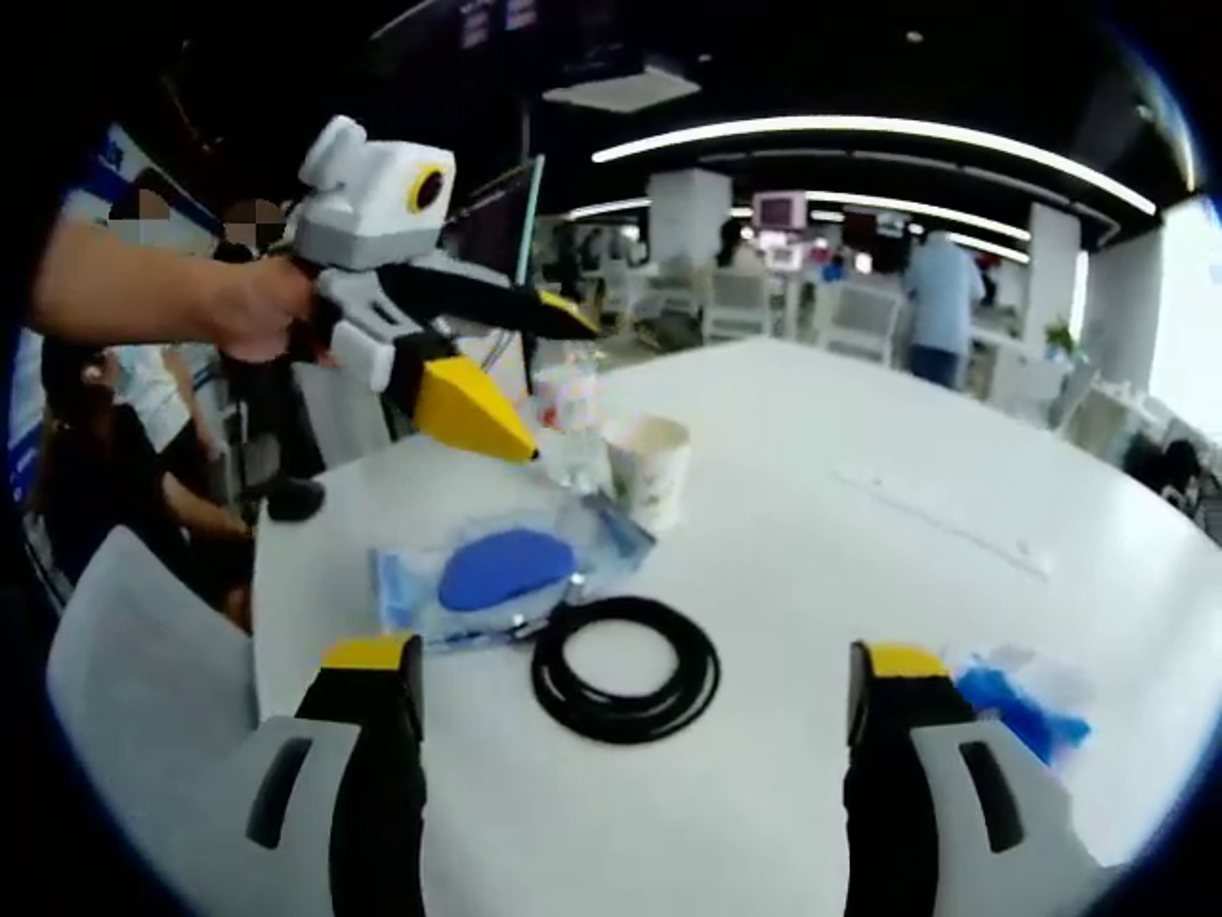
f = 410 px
### length the paper cup near column 634, row 438 please
A rough figure will do.
98 millimeters

